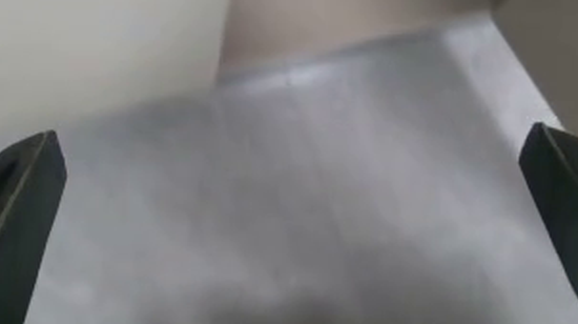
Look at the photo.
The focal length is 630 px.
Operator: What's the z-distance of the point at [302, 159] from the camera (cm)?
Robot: ~81.7 cm
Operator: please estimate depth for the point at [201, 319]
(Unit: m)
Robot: ~0.737 m
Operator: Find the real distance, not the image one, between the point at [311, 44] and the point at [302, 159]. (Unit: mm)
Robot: ~153 mm
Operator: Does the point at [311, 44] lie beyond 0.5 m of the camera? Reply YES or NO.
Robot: YES
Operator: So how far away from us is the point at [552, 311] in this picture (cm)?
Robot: ~83.6 cm
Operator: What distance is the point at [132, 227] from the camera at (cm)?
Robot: ~74.9 cm
